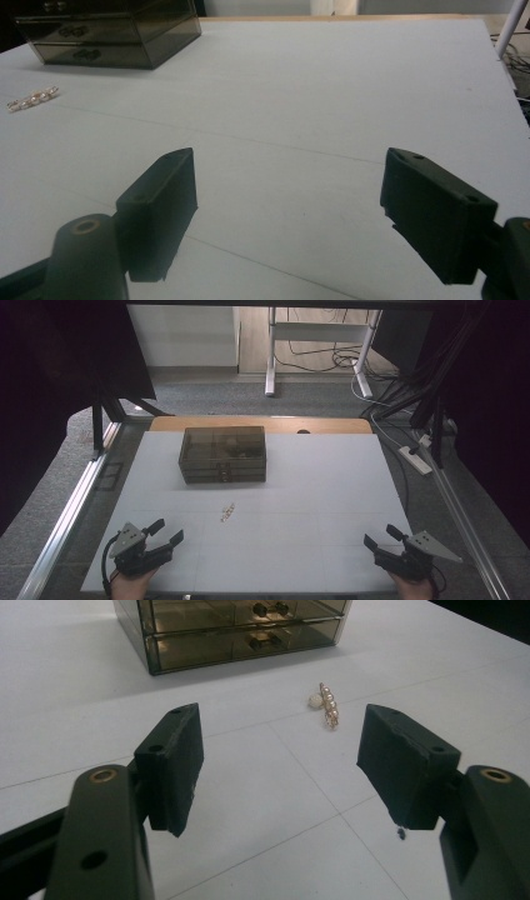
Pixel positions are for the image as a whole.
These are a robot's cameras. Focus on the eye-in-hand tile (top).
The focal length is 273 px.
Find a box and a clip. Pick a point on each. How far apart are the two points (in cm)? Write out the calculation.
Box: at (113, 38), depth ≈ 34.9 cm
Clip: at (31, 98), depth ≈ 33.0 cm
Gap in the image plane ≈ 12.0 cm
Depth gap = 34.9 - 33.0 = 1.9 cm
Distance = sqrt(gap in the image plane^2 + depth gap^2) = sqrt(12.0^2 + 1.9^2) = 12.1 cm
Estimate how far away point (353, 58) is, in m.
0.32
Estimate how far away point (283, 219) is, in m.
0.16
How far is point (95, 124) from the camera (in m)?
0.28
